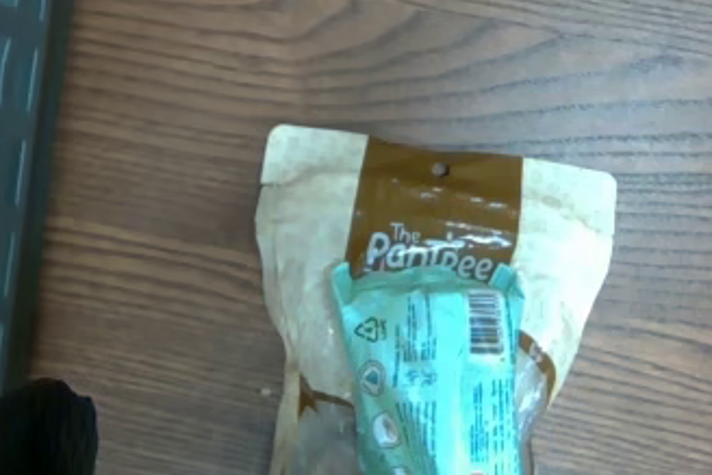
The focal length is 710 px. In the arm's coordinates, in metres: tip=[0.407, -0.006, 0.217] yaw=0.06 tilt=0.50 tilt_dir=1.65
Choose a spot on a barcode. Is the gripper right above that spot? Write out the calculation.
Barcode: pixel (487, 313)
Where the gripper would land: (423, 278)
Offset right in the picture ≈ 0.025 m
Offset up in the picture ≈ -0.013 m
Picture right, in the arm's axes = (cos(yaw), sin(yaw)) = (cos(0.06), sin(0.06)) = (0.998, 0.060)
Picture up, in the arm's axes = (-sin(yaw), cos(yaw)) = (-0.060, 0.998)
Move = offset right * picture right + offset up * picture up = 0.025 * (0.998, 0.060) + (-0.013) * (-0.060, 0.998) = (0.026, -0.011) m
Goal = tip + move = (0.407, -0.006) + (0.026, -0.011) = (0.433, -0.017) m
Distance to move = sqrt(0.026^2 + (-0.011)^2) = 0.028 m
Lined up (within 0.02 m)? 0.028 >= 0.02, so no
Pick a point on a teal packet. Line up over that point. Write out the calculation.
Teal packet: pixel (428, 319)
Where the gripper would land: (423, 278)
Offset right in the picture ≈ 0.002 m
Offset up in the picture ≈ -0.014 m
Picture right, in the arm's axes = (cos(yaw), sin(yaw)) = (cos(0.06), sin(0.06)) = (0.998, 0.060)
Picture up, in the arm's axes = (-sin(yaw), cos(yaw)) = (-0.060, 0.998)
Move = offset right * picture right + offset up * picture up = 0.002 * (0.998, 0.060) + (-0.014) * (-0.060, 0.998) = (0.003, -0.014) m
Goal = tip + move = (0.407, -0.006) + (0.003, -0.014) = (0.410, -0.020) m
Distance to move = sqrt(0.003^2 + (-0.014)^2) = 0.014 m
Lined up before moving (within 0.02 m)? 0.014 < 0.02, so yes
